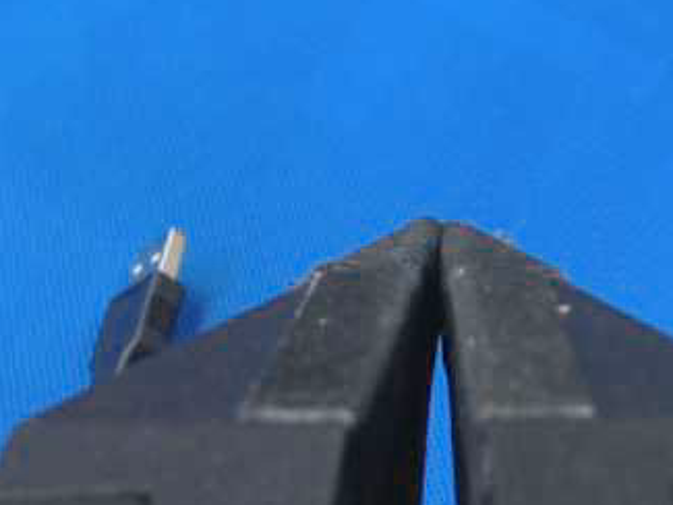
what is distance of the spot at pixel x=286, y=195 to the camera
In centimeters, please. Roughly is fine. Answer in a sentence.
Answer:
The depth is 29 centimeters.
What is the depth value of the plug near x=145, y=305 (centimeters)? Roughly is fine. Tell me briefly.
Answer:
Somewhere near 26 centimeters.
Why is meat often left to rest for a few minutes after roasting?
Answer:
Resting helps the meat hold on to its juices when it is cut.
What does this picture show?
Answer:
A close-up view of two dark gripper fingers meeting at their tips over a plain blue surface, with a black cable connector with a metal end partly visible behind them on the left.
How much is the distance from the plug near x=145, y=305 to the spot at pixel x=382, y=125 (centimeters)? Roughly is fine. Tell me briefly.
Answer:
Around 8 centimeters.
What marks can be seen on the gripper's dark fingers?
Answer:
They have small pale specks and light, worn-looking edges.
